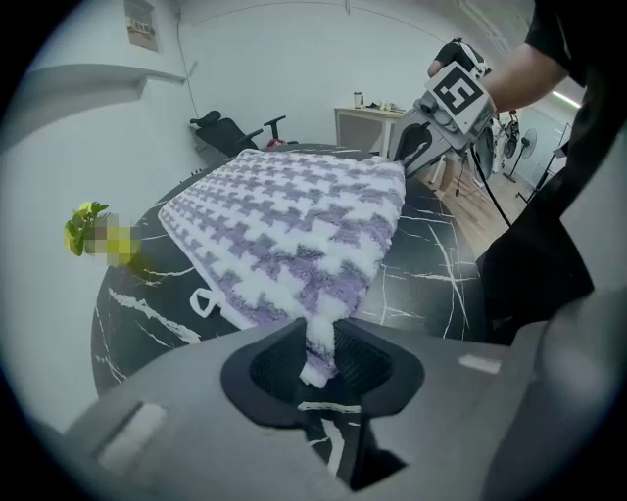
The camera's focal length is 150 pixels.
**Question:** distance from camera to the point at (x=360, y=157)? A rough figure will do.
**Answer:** about 33 centimeters

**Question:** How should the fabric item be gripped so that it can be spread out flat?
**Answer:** By two opposite corners, pulled gently.

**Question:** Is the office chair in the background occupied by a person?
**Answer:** No, the office chair is empty.

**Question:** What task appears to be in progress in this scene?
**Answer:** Spreading or folding a towel.

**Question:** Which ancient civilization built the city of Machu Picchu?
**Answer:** The Inca civilization.

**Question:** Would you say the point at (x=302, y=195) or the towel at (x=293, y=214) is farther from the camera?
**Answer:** the point at (x=302, y=195)

